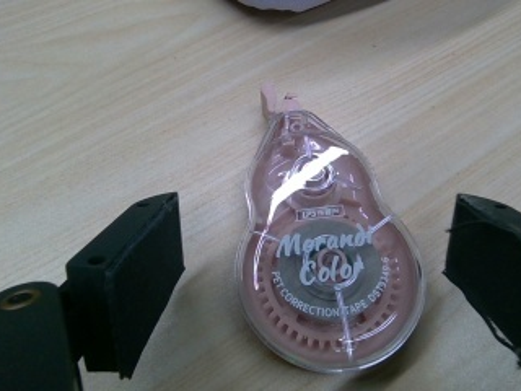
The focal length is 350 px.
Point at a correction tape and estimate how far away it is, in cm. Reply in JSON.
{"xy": [331, 281], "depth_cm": 9.3}
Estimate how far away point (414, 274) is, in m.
0.098
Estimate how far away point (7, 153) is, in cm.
12.7
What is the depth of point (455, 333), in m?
0.101
